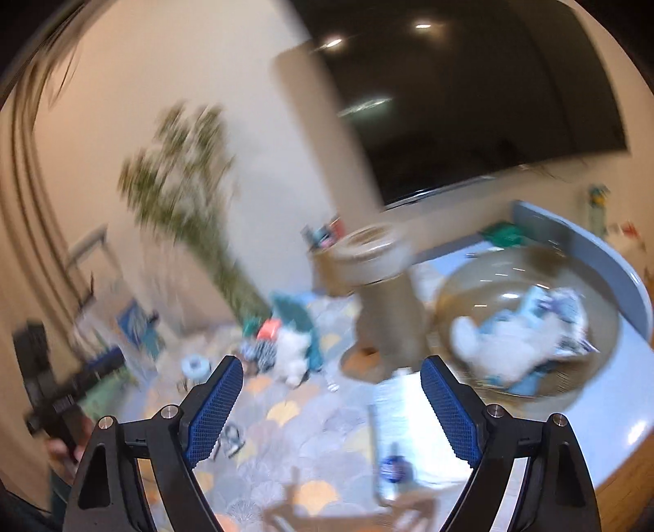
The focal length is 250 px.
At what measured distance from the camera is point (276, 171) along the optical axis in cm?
49.3

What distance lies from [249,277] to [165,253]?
0.865 feet

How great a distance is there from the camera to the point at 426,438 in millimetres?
183

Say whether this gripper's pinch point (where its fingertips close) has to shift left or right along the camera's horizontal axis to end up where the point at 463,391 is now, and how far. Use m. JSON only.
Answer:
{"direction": "right", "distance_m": 0.049}

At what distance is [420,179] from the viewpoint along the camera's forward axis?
40.4cm

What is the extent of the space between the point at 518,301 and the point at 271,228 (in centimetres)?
52.1

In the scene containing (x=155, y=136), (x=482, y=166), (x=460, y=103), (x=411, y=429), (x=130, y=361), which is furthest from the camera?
(x=130, y=361)

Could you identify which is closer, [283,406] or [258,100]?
[283,406]

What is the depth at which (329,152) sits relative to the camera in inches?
18.54

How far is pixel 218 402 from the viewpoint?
0.273 feet

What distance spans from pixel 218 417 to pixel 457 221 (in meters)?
0.613

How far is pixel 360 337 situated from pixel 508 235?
409mm

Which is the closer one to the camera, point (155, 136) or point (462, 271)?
point (462, 271)

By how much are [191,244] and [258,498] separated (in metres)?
0.504

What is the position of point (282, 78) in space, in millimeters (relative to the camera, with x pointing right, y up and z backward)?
(-98, 438, -382)

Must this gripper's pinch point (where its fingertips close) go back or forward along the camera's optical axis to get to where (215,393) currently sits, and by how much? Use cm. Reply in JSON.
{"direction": "back", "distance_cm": 4.7}

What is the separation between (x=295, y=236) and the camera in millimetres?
570

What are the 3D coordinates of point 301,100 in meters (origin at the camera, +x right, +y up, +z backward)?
(-0.058, 0.388, -0.411)

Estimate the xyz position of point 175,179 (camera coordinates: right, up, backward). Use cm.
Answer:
(-32.2, 23.1, -42.0)

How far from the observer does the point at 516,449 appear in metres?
0.047

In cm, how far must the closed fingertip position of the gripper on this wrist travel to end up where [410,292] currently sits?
13.3

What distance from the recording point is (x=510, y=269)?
33.6 centimetres

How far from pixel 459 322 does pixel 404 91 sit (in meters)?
0.391

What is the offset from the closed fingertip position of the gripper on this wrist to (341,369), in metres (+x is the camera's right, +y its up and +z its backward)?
(0.018, -0.087, -0.248)

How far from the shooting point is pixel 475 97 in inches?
12.15

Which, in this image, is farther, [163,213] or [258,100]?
[163,213]

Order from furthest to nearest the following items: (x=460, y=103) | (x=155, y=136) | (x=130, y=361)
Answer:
(x=130, y=361) → (x=155, y=136) → (x=460, y=103)
